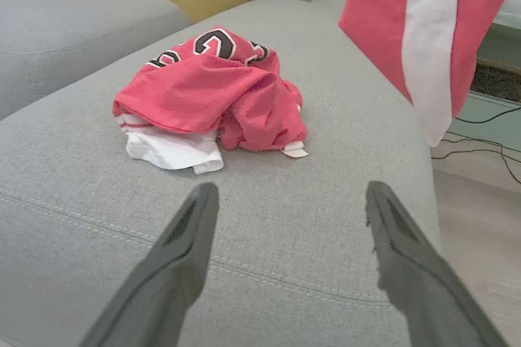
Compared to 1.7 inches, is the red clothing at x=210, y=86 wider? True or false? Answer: true
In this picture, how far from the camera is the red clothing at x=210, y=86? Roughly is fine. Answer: The distance between the lens and the red clothing at x=210, y=86 is 0.37 metres.
